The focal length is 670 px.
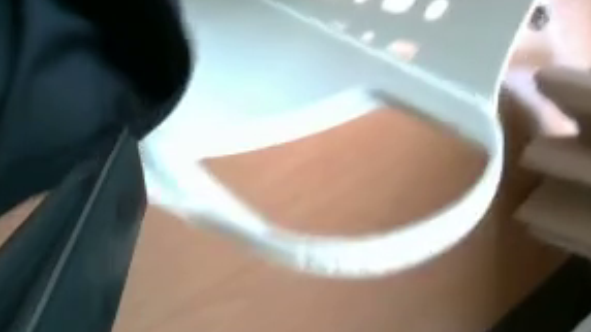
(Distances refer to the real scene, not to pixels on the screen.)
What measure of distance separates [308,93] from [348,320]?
1.549ft

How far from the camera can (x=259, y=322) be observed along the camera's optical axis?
2.312 feet

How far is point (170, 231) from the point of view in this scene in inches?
24.89

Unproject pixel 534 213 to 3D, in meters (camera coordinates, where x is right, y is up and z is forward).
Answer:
(0.295, -0.059, 0.801)

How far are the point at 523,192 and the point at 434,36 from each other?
0.543 m

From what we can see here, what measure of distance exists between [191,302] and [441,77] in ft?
1.324

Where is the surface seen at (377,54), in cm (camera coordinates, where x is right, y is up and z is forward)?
(4.7, 6.3, 37.9)

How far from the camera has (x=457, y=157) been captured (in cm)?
79.2

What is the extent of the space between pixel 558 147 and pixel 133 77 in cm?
64.3

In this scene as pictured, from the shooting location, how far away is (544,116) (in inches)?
32.78

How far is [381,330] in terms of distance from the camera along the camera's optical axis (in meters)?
0.796

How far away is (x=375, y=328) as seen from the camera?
789 mm

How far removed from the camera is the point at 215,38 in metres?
0.448

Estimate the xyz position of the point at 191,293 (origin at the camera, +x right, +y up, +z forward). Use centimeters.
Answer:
(-10.1, -12.7, 65.6)

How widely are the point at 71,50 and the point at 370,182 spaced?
523mm

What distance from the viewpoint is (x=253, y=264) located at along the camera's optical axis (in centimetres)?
68.4

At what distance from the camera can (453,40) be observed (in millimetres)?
360
